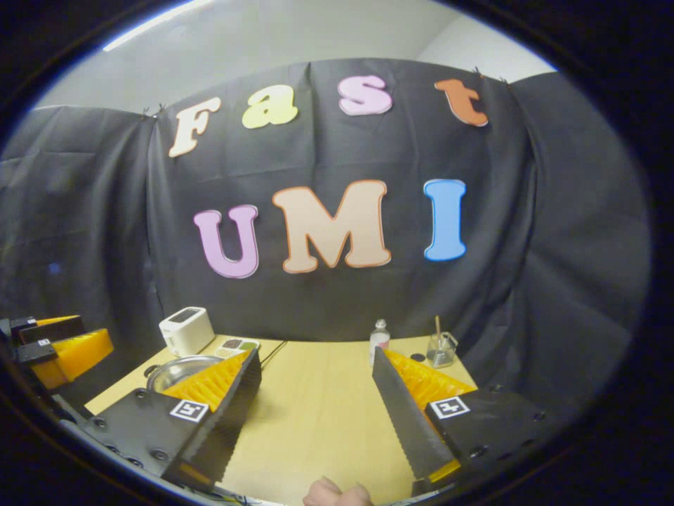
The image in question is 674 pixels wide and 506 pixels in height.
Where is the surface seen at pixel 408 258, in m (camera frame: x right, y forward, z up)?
(0.249, 0.754, -0.020)

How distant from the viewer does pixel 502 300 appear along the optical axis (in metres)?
0.748

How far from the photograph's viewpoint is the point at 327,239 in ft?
2.490

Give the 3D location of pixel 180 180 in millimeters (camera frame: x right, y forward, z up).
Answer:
(-649, 745, 354)

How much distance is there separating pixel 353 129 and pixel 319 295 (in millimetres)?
683

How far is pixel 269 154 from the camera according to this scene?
0.717 meters

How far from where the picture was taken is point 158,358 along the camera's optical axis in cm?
59.5

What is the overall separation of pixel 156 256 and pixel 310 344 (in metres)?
0.833

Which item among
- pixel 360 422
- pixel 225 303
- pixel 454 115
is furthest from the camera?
pixel 225 303

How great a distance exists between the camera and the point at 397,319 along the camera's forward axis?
80.3 centimetres

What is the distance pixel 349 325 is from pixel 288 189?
60.4 centimetres

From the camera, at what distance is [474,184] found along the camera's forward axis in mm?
678

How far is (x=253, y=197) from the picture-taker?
0.750 meters

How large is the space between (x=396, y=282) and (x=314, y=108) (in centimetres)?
77.6

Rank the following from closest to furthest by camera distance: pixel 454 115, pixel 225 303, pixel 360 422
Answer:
pixel 360 422 → pixel 454 115 → pixel 225 303

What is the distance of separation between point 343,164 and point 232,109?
559 millimetres

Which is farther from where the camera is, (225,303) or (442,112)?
(225,303)

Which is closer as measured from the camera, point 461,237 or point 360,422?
point 360,422

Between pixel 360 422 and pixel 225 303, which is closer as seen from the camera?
pixel 360 422

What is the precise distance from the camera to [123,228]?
684 mm

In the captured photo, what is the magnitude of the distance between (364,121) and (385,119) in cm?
7.7

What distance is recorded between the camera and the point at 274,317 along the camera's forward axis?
0.843m

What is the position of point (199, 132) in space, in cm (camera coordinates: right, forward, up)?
(-58.2, 71.8, 60.6)
